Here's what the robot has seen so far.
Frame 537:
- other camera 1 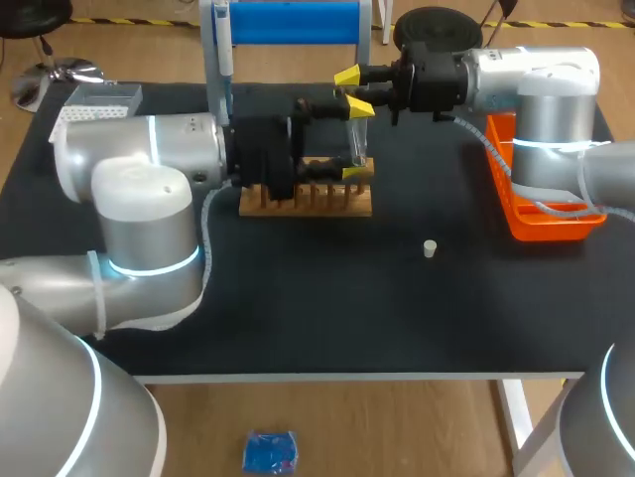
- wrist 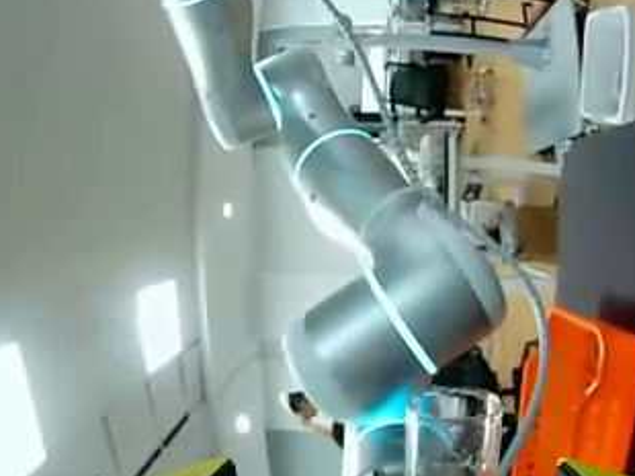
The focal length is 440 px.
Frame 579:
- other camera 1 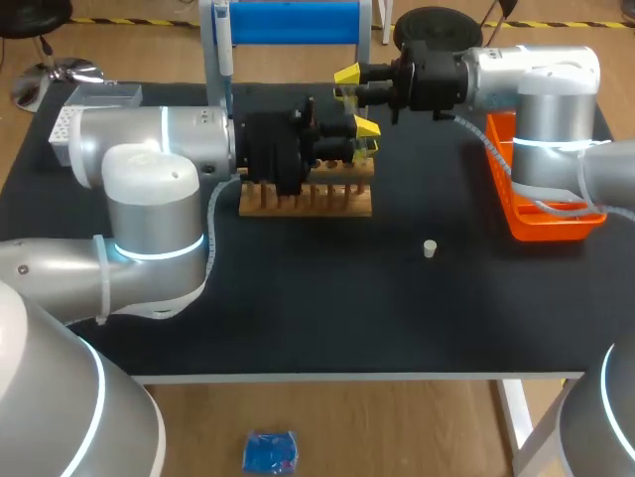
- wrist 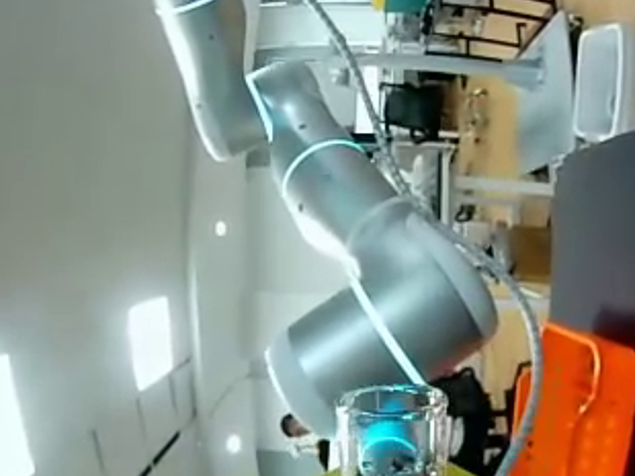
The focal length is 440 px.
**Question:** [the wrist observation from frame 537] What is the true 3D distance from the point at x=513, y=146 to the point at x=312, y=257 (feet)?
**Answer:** 10 feet

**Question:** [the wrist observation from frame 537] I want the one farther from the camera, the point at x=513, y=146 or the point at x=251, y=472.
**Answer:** the point at x=251, y=472

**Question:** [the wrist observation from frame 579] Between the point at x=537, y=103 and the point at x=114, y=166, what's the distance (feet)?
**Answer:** 9 feet

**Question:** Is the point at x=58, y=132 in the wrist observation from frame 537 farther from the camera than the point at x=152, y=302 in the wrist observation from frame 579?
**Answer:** nope

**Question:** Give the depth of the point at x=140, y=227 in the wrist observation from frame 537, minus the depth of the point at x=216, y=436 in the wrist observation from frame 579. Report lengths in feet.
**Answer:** -3 feet

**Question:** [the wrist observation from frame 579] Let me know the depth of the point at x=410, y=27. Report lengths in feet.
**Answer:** 14 feet

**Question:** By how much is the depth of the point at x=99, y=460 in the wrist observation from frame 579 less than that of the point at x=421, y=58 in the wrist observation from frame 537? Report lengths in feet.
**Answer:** 6 feet

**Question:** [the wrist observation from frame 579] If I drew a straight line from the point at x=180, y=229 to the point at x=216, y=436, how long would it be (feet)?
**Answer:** 7 feet

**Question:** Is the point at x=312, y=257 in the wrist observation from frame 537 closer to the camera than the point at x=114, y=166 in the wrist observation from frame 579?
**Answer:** nope

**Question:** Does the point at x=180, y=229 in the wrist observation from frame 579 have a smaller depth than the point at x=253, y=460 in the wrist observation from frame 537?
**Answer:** yep

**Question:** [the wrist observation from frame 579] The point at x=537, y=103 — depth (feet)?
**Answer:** 7 feet

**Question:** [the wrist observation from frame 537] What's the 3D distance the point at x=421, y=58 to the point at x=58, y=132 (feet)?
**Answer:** 11 feet

